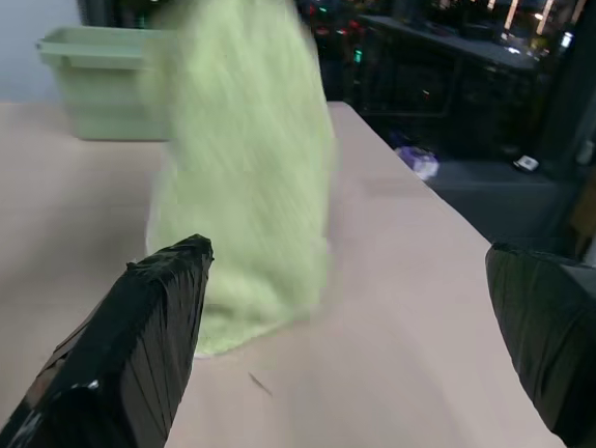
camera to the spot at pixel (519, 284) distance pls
8.7 cm.
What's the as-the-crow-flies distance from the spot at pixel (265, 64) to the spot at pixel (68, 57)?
38.7 cm.
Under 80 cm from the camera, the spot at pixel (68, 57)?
Yes.
